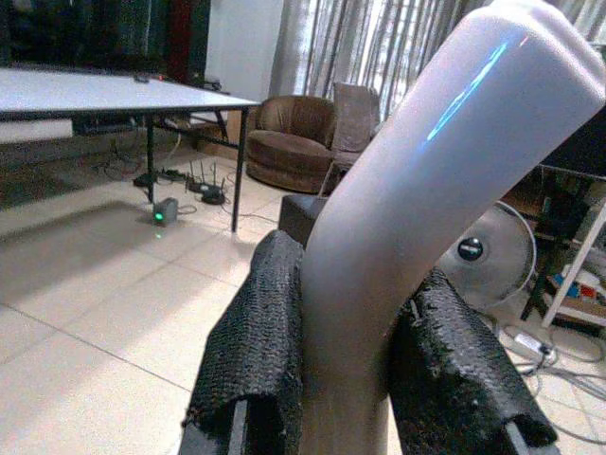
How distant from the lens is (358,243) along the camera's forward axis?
0.217ft

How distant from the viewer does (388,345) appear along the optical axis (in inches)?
2.83

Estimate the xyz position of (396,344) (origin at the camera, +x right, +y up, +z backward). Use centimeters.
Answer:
(1.7, -2.3, -7.1)

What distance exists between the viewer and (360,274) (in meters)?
0.066

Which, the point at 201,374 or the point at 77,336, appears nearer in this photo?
the point at 201,374

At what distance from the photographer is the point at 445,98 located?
0.205 ft

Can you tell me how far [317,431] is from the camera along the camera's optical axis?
8.1 cm

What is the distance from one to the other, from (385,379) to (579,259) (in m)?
1.579

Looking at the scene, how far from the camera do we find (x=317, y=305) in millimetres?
71

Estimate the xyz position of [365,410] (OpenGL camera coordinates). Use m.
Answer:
(0.013, -0.038, -0.078)

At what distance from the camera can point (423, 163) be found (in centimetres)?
6.2

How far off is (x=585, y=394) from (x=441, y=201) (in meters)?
1.474

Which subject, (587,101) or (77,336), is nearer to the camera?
(587,101)

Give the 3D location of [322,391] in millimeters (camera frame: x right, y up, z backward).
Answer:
(4, -34, -76)

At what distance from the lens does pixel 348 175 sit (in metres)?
0.075

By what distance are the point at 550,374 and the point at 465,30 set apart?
1.471 metres

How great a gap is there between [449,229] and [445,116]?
0.74 inches

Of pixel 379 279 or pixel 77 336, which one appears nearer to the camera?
pixel 379 279

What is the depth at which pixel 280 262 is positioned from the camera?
0.077m

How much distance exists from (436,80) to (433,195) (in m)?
0.020

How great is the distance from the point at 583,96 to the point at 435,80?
0.023 m
